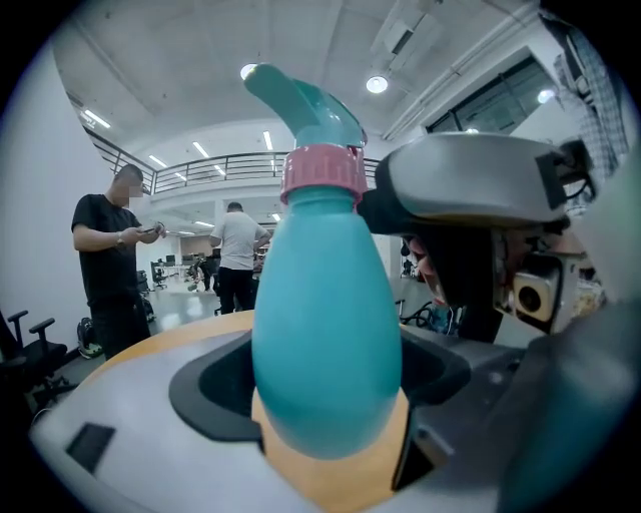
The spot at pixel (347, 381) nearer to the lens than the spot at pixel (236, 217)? Yes
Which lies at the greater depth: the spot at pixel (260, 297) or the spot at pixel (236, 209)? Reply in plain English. It's the spot at pixel (236, 209).
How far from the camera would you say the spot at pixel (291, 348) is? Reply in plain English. Somewhere near 0.05 m.
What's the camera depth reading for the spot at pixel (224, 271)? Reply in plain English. Estimated at 1.37 m.
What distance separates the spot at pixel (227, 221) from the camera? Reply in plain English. About 1.33 m from the camera.
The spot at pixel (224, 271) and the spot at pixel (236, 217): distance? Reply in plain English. Just about 0.55 m.
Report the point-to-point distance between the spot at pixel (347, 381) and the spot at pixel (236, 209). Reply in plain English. 1.78 m or so.
